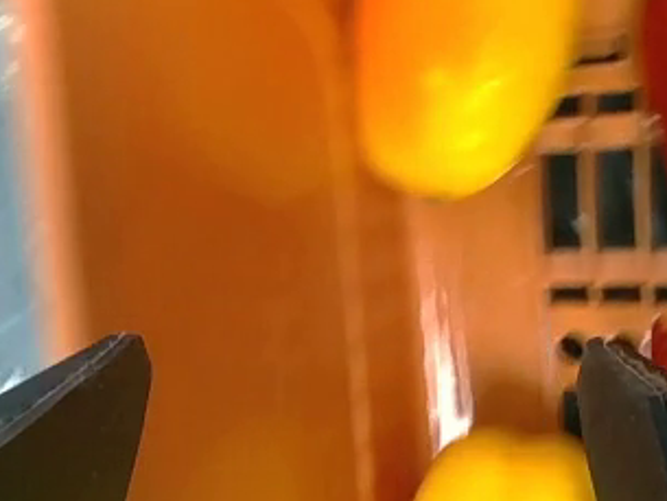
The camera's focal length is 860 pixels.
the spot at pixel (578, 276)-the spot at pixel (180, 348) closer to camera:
the spot at pixel (180, 348)
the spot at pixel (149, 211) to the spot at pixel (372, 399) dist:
10 centimetres
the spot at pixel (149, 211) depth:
18 centimetres
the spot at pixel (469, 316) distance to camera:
27 centimetres
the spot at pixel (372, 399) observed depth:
25 centimetres
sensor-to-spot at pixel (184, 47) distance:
18 centimetres
